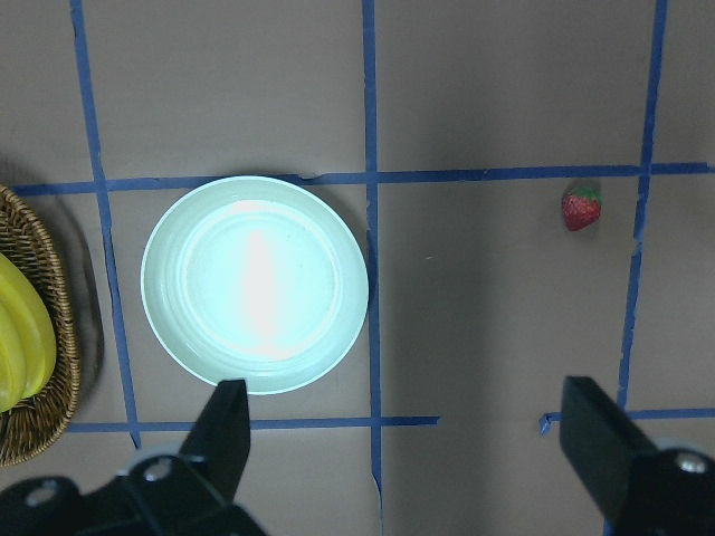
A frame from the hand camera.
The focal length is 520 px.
Q1. How much does the wrist need to advance for the fingertips to be even with the plate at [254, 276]?
[1] 13.9 cm [2] 30.6 cm
A1. [2]

Q2. Please say if the plate is on the left or right of the tool.
[1] left [2] right
A2. [1]

